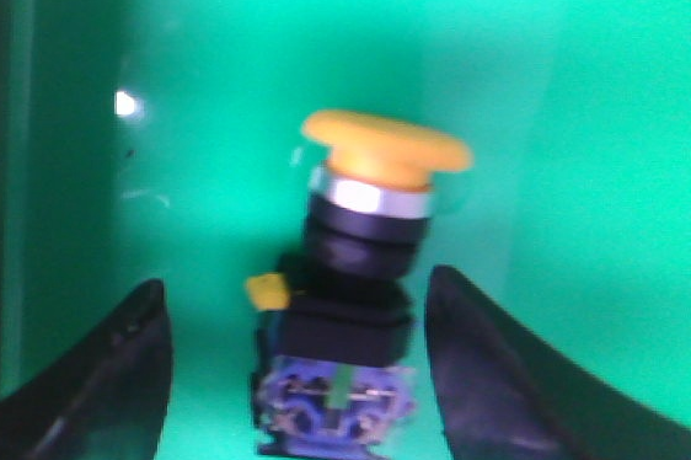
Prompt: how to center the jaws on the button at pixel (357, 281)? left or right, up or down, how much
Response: Right 0.01m, then up 0.01m.

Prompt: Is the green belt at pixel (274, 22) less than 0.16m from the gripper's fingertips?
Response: Yes.

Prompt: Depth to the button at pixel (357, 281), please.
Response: 0.12m.

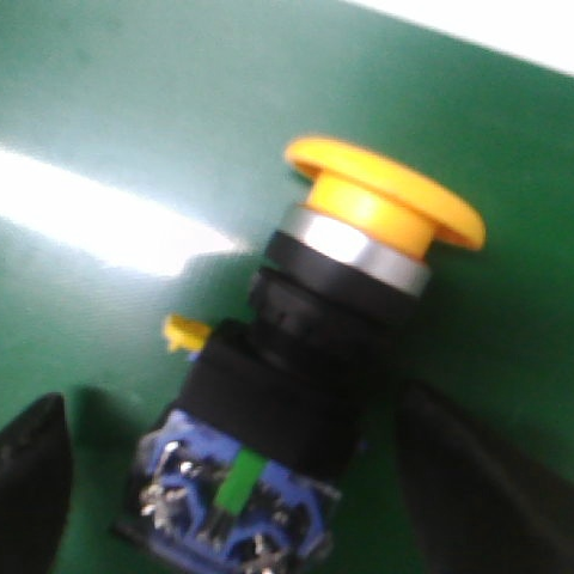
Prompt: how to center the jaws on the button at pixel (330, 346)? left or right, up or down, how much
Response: Right 0.01m, then up 0.03m.

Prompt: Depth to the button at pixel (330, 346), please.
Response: 0.09m.

